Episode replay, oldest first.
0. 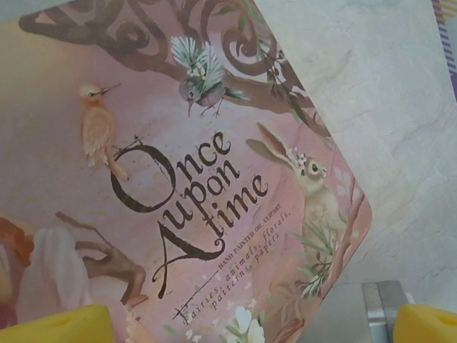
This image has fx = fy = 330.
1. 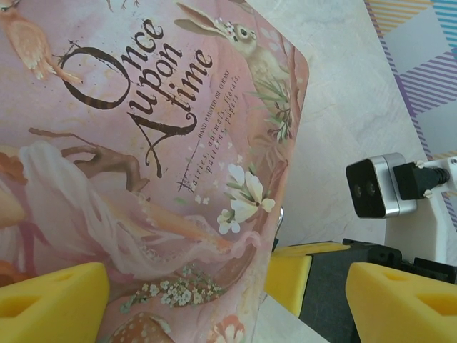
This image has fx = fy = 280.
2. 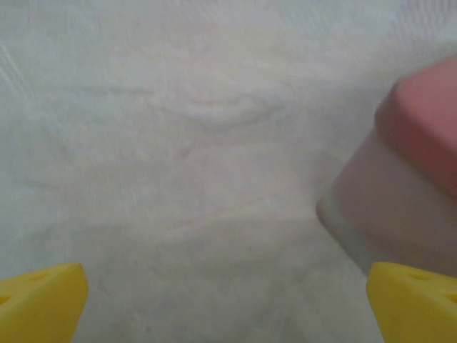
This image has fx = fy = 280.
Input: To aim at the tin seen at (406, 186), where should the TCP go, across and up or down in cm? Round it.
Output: right: 7cm / up: 2cm
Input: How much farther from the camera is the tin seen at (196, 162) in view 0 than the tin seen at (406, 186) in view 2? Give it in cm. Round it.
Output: 5cm
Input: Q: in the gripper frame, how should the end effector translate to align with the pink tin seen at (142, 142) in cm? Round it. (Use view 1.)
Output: left: 4cm / up: 3cm
